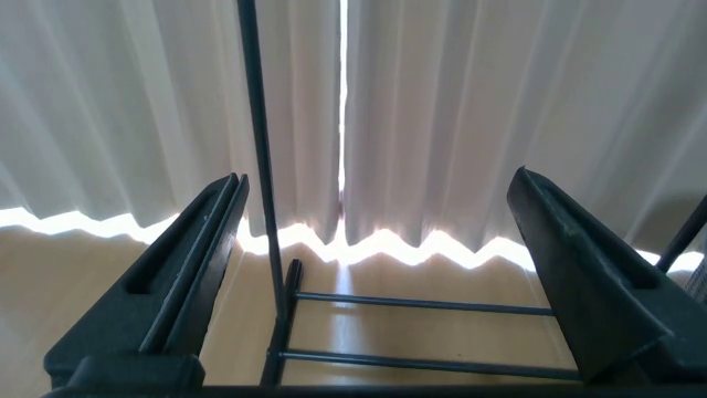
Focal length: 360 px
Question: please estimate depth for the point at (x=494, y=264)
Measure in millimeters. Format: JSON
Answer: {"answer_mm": 997}

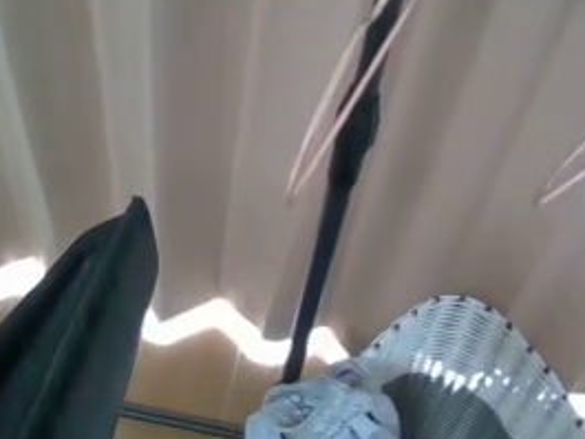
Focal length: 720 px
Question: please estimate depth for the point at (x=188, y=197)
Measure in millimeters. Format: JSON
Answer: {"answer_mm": 1077}

